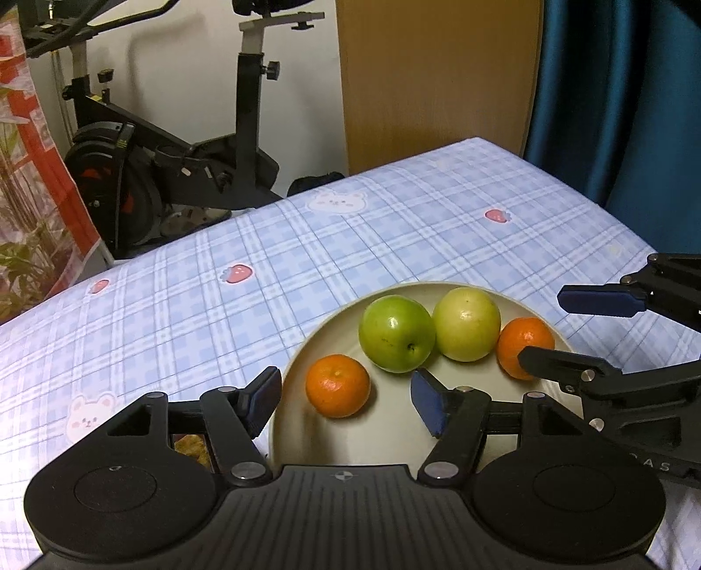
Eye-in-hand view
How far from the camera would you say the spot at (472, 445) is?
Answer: About 7 centimetres.
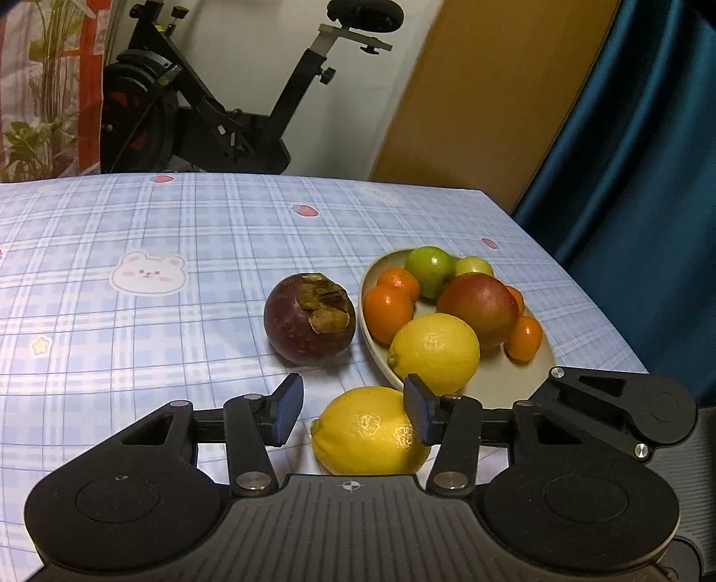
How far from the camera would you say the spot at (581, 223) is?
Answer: About 56 centimetres.
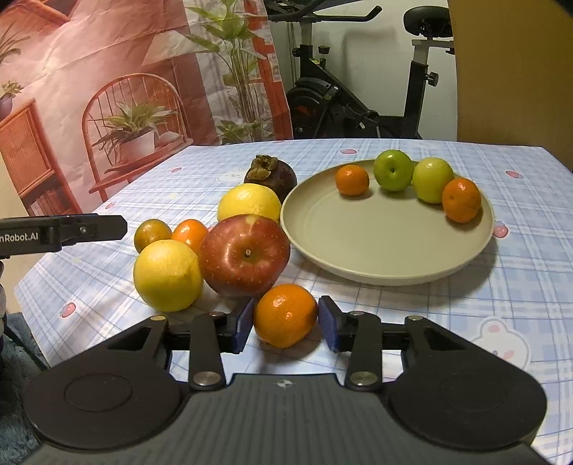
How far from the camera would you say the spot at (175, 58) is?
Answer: About 83 centimetres.
